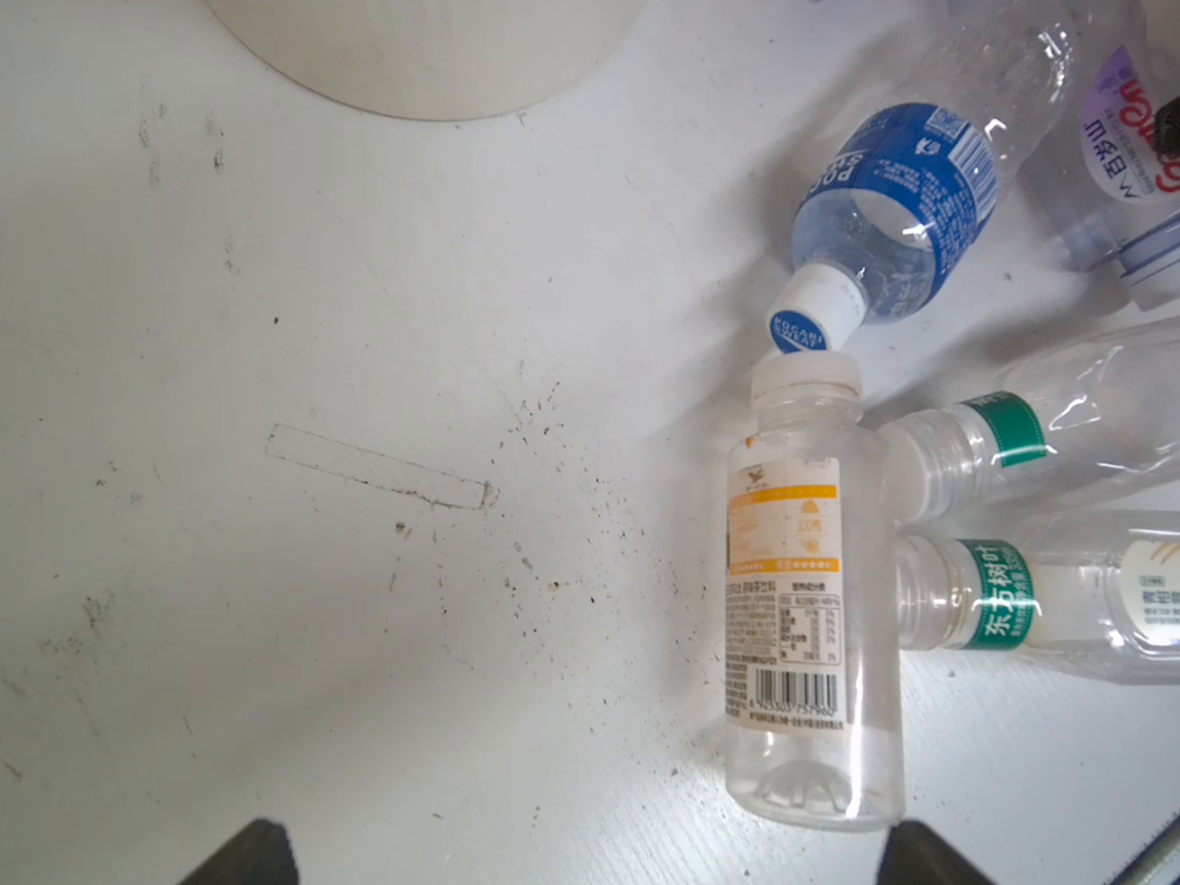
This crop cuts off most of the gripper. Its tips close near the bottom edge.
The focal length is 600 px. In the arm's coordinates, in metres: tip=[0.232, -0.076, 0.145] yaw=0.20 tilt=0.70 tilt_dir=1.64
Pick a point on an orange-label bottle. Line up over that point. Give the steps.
Orange-label bottle: at (803, 592)
Going straight down, the gripper lands at: (541, 745)
Gap right in the image ~ 0.080 m
Gap up in the image ~ 0.049 m
Image right, in the arm's axes = (cos(yaw), sin(yaw)) = (cos(0.20), sin(0.20)) = (0.980, 0.199)
Image up, in the arm's axes = (-sin(yaw), cos(yaw)) = (-0.199, 0.980)
Move = gap right * image right + gap up * image up = 0.080 * (0.980, 0.199) + 0.049 * (-0.199, 0.980) = (0.069, 0.064) m
New position = tip + move = (0.232, -0.076) + (0.069, 0.064) = (0.301, -0.012) m
Distance to move = sqrt(0.069**2 + 0.064**2) = 0.094 m
Lined up before the move (within 0.02 m)? 0.094 >= 0.02, so no
